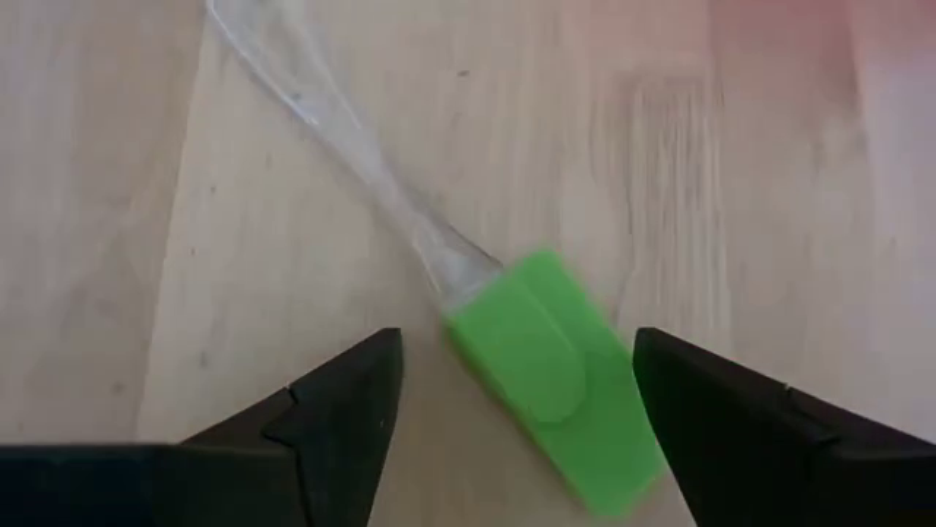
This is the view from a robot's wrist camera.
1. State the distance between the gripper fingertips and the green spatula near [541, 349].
1.6 cm.
